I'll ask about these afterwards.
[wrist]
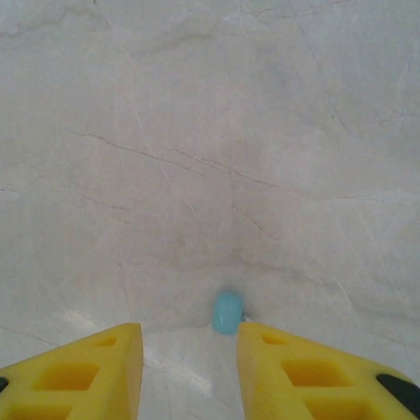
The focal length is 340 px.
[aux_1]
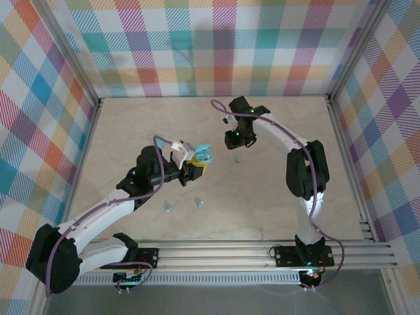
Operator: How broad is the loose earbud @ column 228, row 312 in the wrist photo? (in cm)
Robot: 1.6
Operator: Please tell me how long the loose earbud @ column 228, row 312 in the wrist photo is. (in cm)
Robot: 2.2
